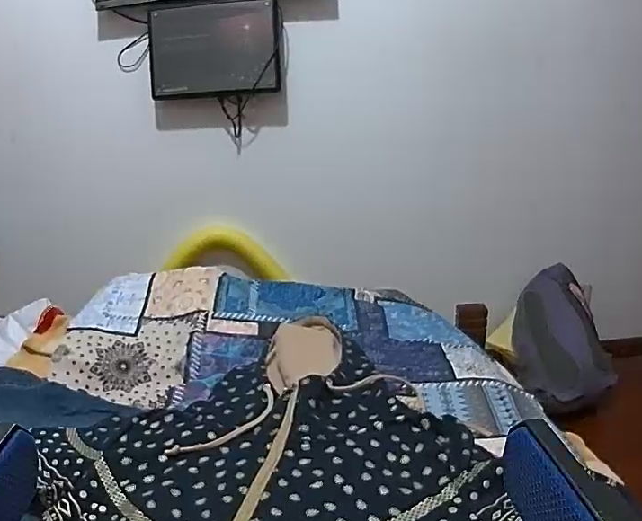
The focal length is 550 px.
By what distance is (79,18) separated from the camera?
5.031 feet

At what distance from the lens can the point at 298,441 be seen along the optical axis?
55.0 cm

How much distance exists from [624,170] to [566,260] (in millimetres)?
375

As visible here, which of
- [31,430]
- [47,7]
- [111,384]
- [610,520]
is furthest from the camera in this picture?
[47,7]

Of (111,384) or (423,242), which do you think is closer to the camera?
(111,384)

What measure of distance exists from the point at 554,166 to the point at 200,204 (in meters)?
1.142

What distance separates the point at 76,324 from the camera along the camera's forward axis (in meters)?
0.849

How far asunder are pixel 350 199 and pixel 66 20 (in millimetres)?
1096

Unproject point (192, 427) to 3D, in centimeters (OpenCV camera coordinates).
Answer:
(-14.2, 18.8, 58.9)

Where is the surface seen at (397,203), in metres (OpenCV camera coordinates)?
(0.240, -0.176, 1.700)

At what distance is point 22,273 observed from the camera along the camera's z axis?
1.764 metres

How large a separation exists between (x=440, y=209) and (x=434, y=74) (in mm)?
421

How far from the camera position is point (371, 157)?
166.1cm

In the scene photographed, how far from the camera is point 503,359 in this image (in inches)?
65.57

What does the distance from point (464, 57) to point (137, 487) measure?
4.914ft

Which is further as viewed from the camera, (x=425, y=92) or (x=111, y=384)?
(x=425, y=92)

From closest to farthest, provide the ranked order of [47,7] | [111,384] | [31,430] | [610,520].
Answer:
[610,520], [31,430], [111,384], [47,7]

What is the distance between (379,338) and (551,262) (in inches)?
44.54

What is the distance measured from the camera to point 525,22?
153.5 centimetres

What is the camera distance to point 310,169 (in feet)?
5.494

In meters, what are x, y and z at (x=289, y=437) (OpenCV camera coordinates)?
(-0.031, 0.184, 0.557)

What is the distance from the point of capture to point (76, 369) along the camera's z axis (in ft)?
2.549

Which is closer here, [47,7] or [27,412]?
[27,412]
